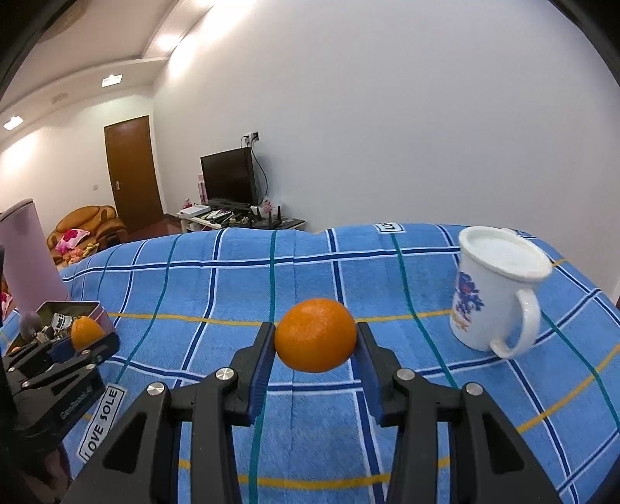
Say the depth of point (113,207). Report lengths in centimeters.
270.3 cm
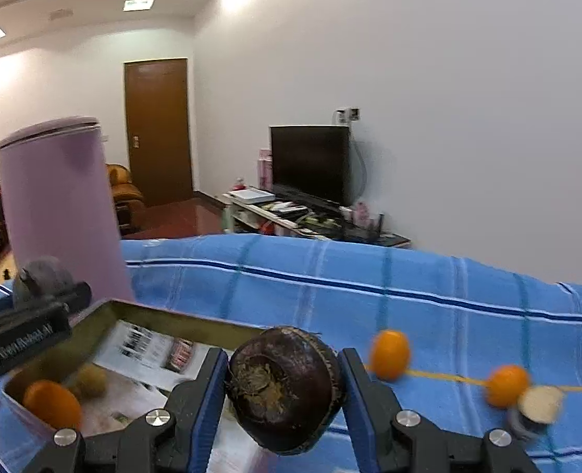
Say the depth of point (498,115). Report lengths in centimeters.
104.5 cm
